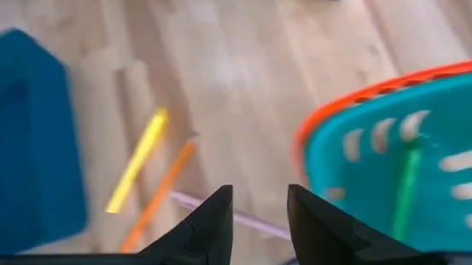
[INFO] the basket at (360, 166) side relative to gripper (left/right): right
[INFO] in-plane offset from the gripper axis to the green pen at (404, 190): right: 5.7 in / down: 2.8 in
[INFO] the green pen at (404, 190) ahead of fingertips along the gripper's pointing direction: 5.2 in
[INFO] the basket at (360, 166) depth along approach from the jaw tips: 6.0 in
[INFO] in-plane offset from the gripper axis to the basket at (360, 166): right: 4.4 in / down: 2.2 in
